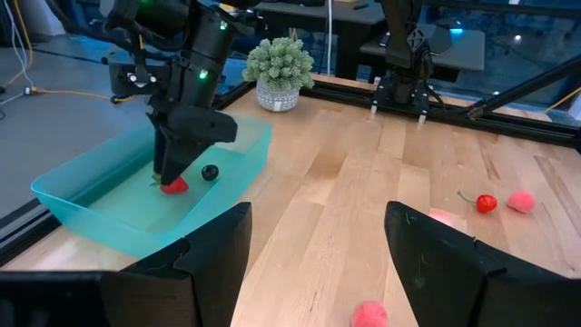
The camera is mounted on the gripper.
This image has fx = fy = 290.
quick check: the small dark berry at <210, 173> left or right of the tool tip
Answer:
Left.
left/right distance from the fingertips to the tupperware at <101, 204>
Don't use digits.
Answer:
Twenty-six centimetres to the left.
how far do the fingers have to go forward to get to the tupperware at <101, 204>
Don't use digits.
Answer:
Twenty-five centimetres.
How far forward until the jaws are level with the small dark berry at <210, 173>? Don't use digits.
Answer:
Thirty centimetres.
